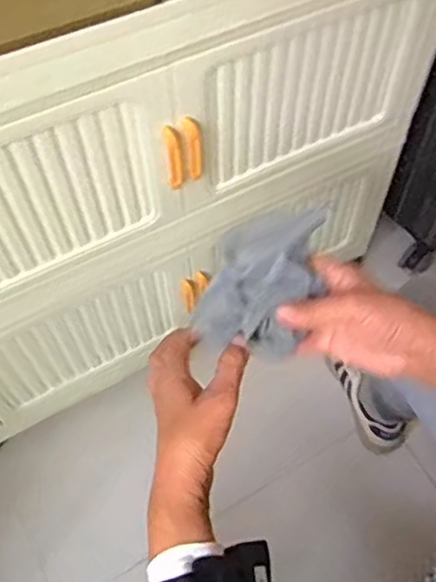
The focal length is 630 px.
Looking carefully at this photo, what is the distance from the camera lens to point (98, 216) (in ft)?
2.392

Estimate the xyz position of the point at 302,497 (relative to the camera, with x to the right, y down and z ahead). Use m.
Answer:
(0.128, 0.311, 0.947)

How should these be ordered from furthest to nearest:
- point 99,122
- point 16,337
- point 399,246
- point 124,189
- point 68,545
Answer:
point 399,246
point 68,545
point 16,337
point 124,189
point 99,122

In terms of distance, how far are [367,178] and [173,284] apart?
342mm

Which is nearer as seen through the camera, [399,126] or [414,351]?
[414,351]

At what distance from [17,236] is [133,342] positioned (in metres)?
0.358

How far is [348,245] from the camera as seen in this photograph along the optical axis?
1.092 metres

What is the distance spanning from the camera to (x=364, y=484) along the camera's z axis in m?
0.979

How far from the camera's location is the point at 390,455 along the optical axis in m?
1.016

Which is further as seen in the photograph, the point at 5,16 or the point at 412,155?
the point at 412,155

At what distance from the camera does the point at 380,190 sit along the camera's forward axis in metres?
1.014

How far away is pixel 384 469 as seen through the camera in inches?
39.47

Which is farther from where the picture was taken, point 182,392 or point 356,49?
point 356,49

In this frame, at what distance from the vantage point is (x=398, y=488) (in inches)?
38.66

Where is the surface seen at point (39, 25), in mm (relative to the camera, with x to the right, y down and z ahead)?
(-233, -348, 845)

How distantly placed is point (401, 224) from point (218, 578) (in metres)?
0.919

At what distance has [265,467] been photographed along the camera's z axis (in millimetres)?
955

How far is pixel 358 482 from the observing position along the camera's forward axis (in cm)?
97.8

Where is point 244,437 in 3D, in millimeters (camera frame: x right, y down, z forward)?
(42, 226, 975)

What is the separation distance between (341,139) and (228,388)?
1.650 feet

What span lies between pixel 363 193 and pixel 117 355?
0.466 meters

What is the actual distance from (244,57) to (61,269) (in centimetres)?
32.5

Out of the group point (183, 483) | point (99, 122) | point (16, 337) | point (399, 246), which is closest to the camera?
point (183, 483)
